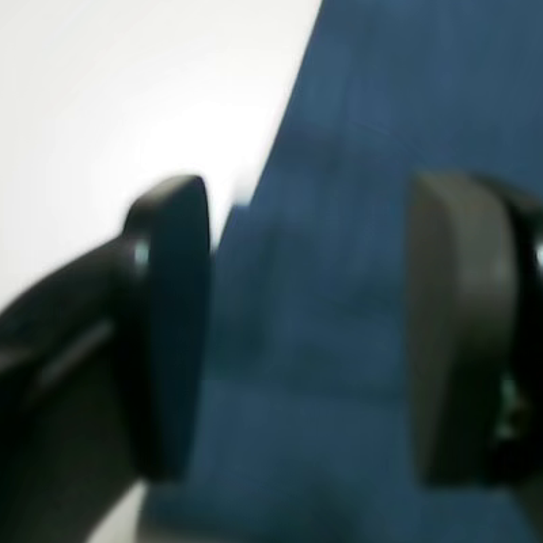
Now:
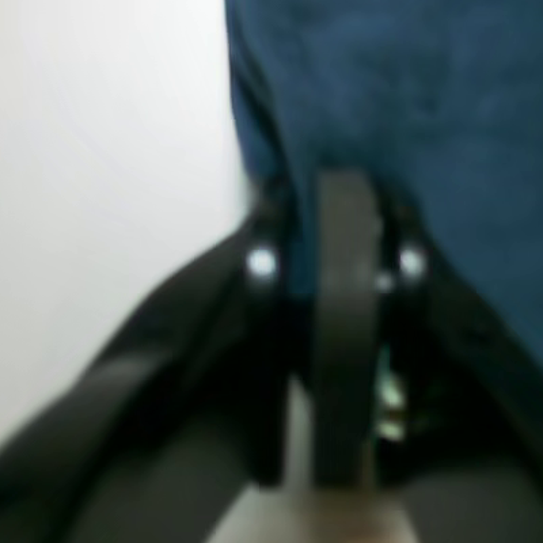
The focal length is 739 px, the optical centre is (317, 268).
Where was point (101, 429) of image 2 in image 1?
on the gripper
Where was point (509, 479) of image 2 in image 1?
on the gripper
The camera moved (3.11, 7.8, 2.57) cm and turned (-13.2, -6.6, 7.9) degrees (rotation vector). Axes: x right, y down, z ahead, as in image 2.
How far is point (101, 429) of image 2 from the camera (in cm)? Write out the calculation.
Match in image 1: it moves with the camera, so can't triangulate
Depth by eye ≈ 6.9 cm
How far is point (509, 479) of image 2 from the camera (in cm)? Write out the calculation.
Match in image 1: it moves with the camera, so can't triangulate
Depth by eye ≈ 7.2 cm
